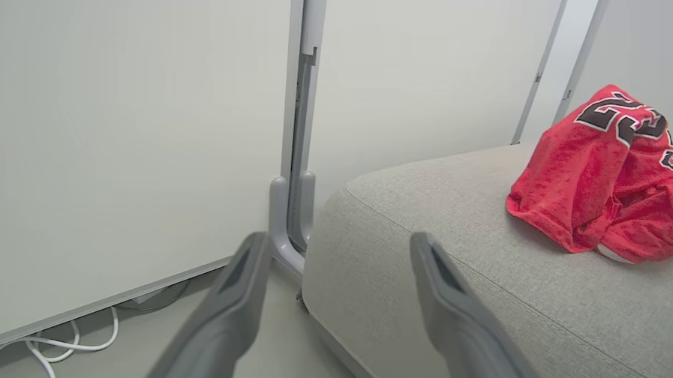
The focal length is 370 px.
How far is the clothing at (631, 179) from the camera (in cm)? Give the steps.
True size ≈ 16.4 cm
Edges: (587, 250), (667, 124)
Size in the image = √((667 - 587)² + (250 - 124)²) = 149 px
Depth = focal length · true size / size in the image = 370 · 16.4 / 149 = 40.7 cm
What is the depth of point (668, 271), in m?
0.390
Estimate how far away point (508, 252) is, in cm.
40.2
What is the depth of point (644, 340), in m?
0.310
